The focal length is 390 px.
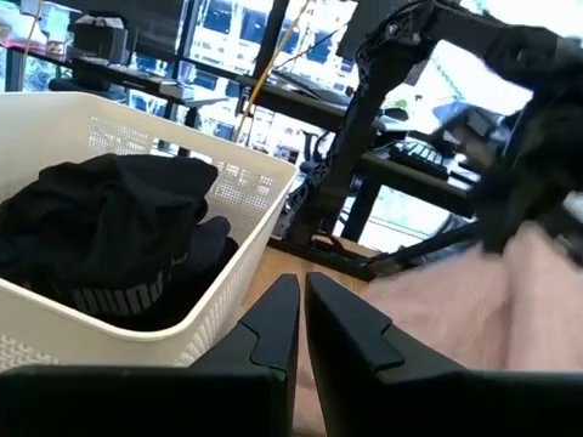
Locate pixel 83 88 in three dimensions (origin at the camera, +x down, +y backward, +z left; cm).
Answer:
(-71.7, -206.0, 114.4)

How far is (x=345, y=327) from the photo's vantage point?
0.236 feet

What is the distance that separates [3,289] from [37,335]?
2.2cm

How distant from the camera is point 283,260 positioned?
73.8 cm

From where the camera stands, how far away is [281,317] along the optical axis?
0.076m

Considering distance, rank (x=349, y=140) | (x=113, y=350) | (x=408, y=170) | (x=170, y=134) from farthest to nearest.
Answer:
(x=408, y=170) → (x=349, y=140) → (x=170, y=134) → (x=113, y=350)

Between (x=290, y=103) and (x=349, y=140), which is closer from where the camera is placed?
(x=349, y=140)

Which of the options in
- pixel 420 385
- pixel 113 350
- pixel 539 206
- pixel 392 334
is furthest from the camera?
pixel 539 206

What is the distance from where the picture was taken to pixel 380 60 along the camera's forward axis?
1.980ft

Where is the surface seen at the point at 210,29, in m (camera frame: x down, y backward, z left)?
(-1.548, -3.181, 0.666)

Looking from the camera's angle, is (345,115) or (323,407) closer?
(323,407)

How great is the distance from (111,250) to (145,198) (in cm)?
5.0

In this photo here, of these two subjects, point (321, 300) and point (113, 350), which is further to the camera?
point (113, 350)

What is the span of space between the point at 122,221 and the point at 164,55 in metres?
3.288

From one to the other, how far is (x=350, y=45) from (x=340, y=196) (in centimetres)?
59.4

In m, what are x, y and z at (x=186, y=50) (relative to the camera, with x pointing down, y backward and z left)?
(-1.396, -3.203, 0.876)

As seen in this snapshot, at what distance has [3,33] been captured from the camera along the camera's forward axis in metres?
1.835

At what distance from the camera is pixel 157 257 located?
31.5 centimetres

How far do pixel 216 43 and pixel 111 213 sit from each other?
3.274 metres

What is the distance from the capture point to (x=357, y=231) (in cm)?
155.3

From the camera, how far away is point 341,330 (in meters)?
0.071

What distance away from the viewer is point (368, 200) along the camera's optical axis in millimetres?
1512

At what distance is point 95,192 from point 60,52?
7.233ft
